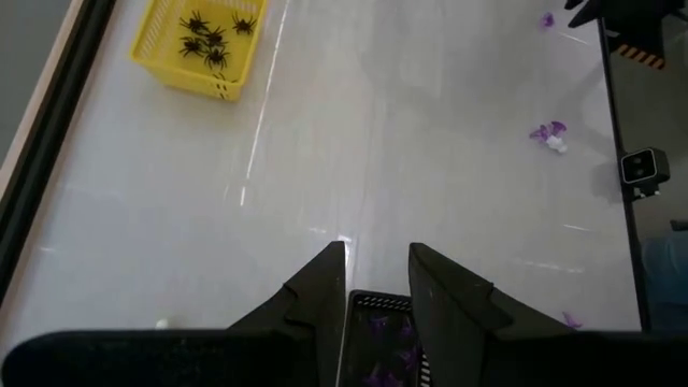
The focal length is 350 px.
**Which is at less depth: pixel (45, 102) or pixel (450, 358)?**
Should be pixel (450, 358).

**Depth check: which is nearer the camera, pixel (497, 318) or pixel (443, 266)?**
Pixel (497, 318) sits closer.

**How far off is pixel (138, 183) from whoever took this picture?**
That's 36 cm.

